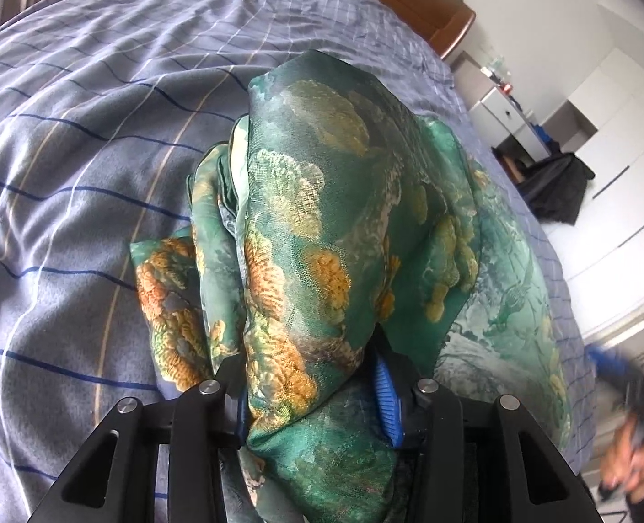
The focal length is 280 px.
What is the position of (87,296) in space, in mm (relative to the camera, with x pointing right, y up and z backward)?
(-107, -16, -95)

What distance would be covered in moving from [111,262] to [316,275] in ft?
0.35

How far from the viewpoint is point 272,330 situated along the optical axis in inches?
2.95

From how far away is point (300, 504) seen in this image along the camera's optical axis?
60 mm

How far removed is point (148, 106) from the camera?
0.15 meters

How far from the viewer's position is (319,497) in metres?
0.06

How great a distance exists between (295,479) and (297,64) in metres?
0.14

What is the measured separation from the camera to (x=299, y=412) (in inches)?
2.85

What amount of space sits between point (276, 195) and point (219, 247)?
0.05 metres

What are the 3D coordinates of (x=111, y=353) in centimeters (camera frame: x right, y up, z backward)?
(-9.0, -4.0, -9.2)

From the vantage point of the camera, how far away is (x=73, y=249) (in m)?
0.10

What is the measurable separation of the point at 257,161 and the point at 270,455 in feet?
0.29

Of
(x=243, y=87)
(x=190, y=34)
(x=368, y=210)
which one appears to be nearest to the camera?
(x=368, y=210)

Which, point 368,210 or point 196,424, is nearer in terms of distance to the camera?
point 196,424

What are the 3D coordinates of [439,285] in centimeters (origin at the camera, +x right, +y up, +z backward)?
(5.6, -1.2, -12.7)

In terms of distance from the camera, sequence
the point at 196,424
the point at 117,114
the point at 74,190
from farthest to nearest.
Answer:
the point at 117,114, the point at 74,190, the point at 196,424

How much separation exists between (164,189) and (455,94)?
4.354ft

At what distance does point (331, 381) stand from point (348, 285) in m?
0.03

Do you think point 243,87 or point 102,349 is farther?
point 243,87

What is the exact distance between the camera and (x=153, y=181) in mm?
140

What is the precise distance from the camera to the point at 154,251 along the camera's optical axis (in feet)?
0.40

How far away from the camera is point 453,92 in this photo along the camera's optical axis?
3.325 ft
